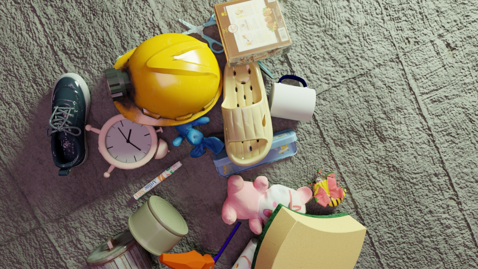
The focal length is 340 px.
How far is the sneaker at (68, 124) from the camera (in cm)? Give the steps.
Opposite edges: (70, 73), (65, 175)
Physical span across the view: about 23.9 cm
Span in pixels = sqrt((70 - 65)^2 + (175 - 73)^2) = 102 px
Distance = focal length * physical span / span in pixels = 340 * 23.9 / 102 = 79.7 cm
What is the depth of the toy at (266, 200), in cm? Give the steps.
Opposite edges: (224, 201), (309, 201)
Physical span across the view: about 20.9 cm
Span in pixels = 309 - 224 = 85 px
Distance = focal length * physical span / span in pixels = 340 * 20.9 / 85 = 83.6 cm
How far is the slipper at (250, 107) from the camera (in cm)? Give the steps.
Opposite edges: (242, 65), (251, 165)
Physical span across the view: about 22.4 cm
Span in pixels = sqrt((251 - 242)^2 + (165 - 65)^2) = 100 px
Distance = focal length * physical span / span in pixels = 340 * 22.4 / 100 = 76.2 cm
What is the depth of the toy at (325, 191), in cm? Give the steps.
Opposite edges: (322, 176), (335, 206)
Physical span across the view: about 8.1 cm
Span in pixels = sqrt((335 - 322)^2 + (206 - 176)^2) = 33 px
Distance = focal length * physical span / span in pixels = 340 * 8.1 / 33 = 83.5 cm
